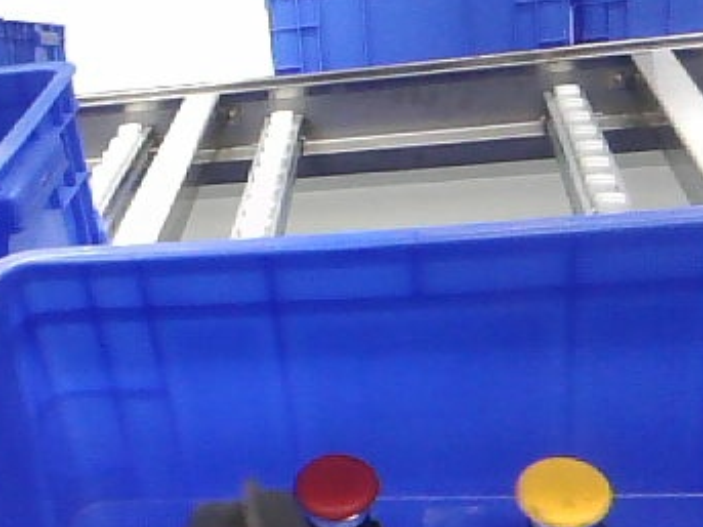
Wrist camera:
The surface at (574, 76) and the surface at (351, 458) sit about 0.756 m from each other.
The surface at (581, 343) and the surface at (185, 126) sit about 0.659 m from each other.
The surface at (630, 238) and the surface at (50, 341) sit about 0.285 m from each other.
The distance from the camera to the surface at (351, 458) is 0.470 m.
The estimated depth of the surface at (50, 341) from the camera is 0.508 m.
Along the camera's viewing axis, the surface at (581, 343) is 0.498 m out.
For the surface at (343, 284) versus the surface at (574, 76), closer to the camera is the surface at (343, 284).
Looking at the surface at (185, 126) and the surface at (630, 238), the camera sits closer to the surface at (630, 238).
